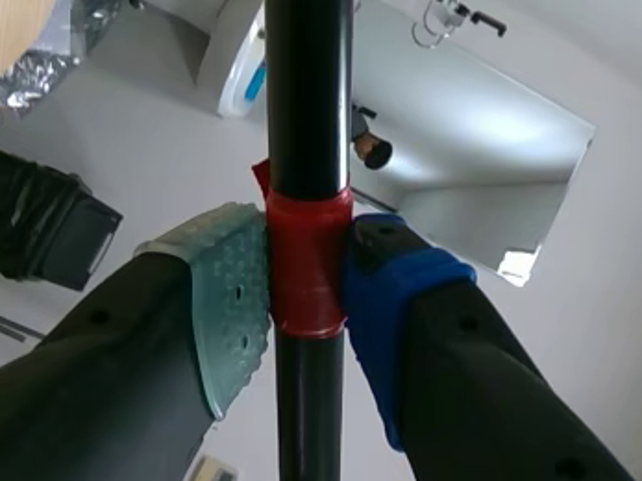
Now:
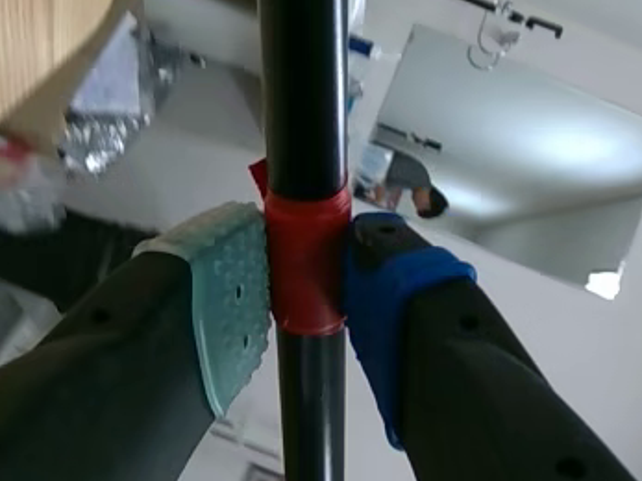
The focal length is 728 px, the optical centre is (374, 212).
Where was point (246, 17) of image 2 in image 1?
out of view
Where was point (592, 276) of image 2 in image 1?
[508, 254]
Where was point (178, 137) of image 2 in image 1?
[108, 80]
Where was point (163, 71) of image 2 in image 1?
[99, 13]
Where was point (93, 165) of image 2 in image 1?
[15, 104]
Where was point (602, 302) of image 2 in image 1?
[514, 286]
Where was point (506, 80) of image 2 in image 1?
[446, 61]
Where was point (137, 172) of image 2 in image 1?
[61, 113]
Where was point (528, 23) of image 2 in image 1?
[473, 17]
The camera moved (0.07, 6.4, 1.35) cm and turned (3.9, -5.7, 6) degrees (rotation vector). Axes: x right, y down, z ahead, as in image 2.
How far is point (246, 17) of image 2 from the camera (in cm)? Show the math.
Match in image 1: out of view, so can't triangulate
Estimated depth: about 204.3 cm
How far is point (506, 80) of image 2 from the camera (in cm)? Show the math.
Match in image 1: (446, 61)
Lens distortion: small
Without the rotation = (446, 61) rotated by (-3.9, 5.7, -6) degrees = (505, 100)
Shift in y = 100 - 80 = 20 px
Pixels from centre = 100 - 212 = -112 px
Depth = (focal length * move down - pixels from centre * move ahead) / shift = (728 * 6.4 - (-112) * 1.35) / 20 = (4659.2 - (-151.2)) / 20 = 4810.4 / 20 = 240.5 cm
